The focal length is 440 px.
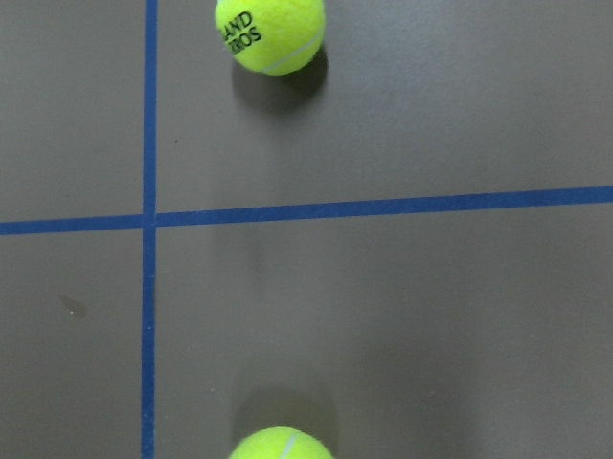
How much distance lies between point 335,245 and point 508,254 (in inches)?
4.25

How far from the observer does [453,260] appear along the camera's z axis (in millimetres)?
281

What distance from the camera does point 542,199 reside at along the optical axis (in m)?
0.275

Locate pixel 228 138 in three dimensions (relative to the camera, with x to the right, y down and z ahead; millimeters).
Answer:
(-56, -64, 315)

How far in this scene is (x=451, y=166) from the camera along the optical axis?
286mm

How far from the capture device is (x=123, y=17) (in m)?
0.341

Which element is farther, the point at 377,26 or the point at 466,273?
the point at 377,26

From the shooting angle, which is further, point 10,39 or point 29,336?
point 10,39

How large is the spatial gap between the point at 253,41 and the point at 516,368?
0.828 ft

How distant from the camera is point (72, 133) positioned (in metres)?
0.338

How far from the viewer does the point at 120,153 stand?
32.9 centimetres

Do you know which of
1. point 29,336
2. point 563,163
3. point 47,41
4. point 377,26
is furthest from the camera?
point 47,41

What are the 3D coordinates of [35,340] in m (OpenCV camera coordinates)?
(-0.201, 0.084, 0.326)

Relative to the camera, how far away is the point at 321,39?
28.2 cm

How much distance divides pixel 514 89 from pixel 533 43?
33mm

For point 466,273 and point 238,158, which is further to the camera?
point 238,158

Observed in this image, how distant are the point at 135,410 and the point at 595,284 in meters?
0.310

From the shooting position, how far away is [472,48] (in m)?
0.292

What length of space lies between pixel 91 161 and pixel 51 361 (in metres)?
0.151

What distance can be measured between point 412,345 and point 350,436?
0.230ft

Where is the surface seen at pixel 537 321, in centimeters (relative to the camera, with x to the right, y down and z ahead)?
(14.1, 5.7, 26.8)

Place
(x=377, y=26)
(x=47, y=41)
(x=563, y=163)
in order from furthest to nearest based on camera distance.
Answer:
(x=47, y=41) → (x=377, y=26) → (x=563, y=163)

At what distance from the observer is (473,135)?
28.6 cm
